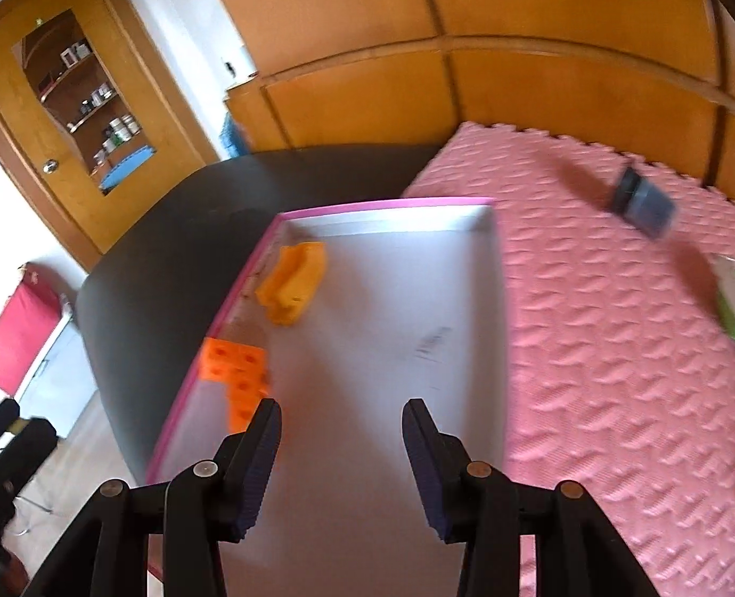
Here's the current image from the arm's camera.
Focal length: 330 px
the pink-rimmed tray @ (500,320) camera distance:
0.190 m.
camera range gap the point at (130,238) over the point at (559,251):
0.420 m.
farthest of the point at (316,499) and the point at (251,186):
The point at (251,186).
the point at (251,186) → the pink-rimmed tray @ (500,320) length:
0.507 m.
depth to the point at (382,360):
0.196 m.
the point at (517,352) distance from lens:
0.181 m.
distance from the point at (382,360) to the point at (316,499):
0.090 m.
